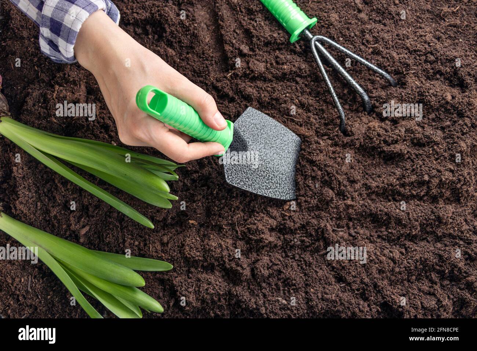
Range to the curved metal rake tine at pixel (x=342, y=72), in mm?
565
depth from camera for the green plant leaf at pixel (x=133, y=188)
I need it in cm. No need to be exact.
53
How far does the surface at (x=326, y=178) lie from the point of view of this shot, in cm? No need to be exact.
56
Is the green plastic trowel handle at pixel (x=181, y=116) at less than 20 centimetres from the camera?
No.
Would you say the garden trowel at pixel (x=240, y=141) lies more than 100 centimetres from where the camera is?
No.
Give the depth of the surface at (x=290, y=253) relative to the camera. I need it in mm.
557
